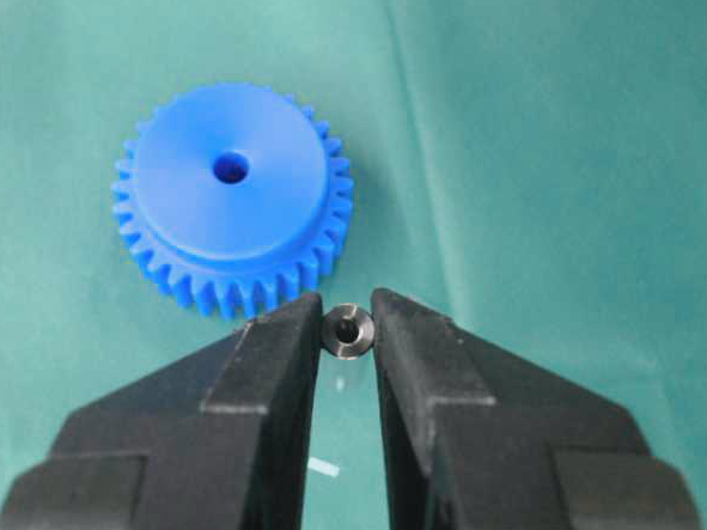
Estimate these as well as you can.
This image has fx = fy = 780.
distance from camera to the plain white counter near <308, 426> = not in the image
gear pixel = <232, 193>
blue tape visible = no
